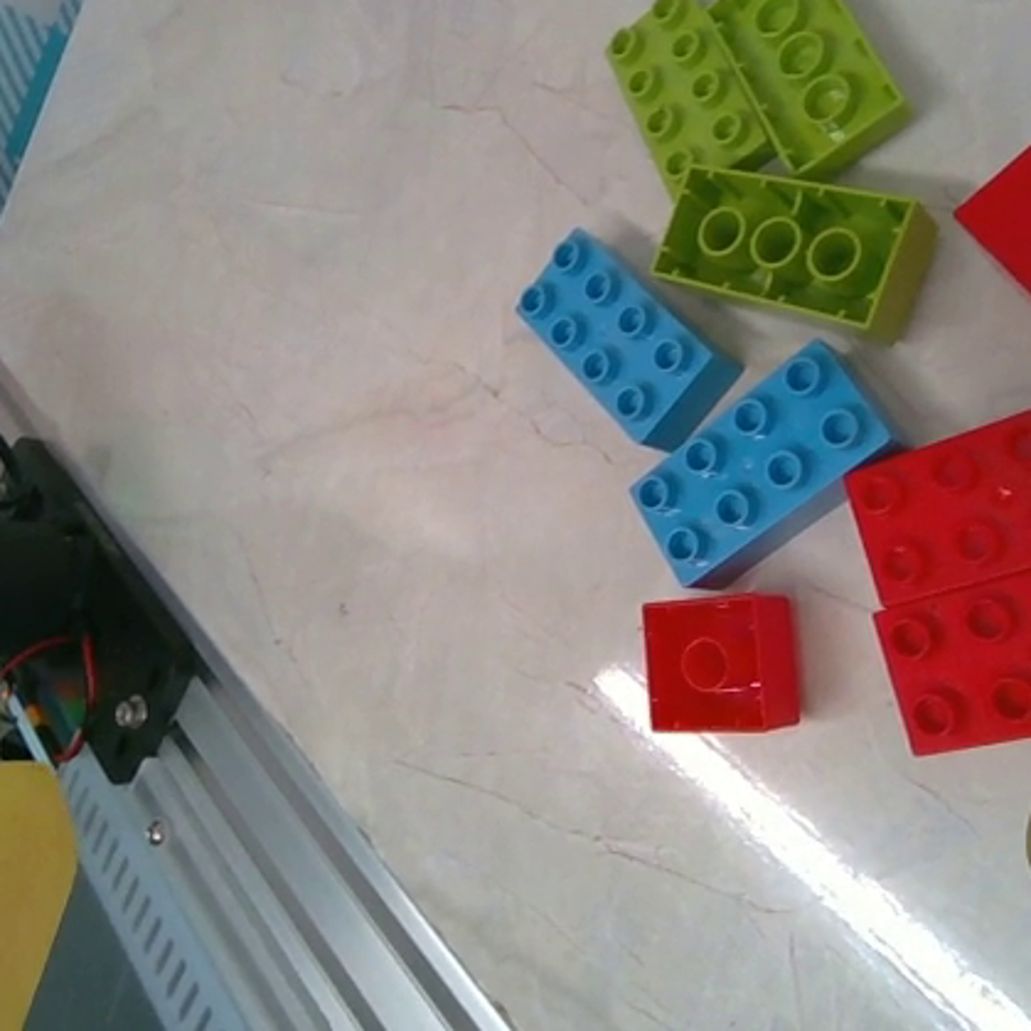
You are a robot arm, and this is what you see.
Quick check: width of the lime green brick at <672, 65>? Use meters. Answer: 0.031 m
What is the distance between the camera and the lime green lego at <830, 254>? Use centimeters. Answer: 23.7 cm
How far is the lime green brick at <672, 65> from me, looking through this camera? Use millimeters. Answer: 282 mm
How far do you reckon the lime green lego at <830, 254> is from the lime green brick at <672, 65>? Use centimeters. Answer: 8.5 cm
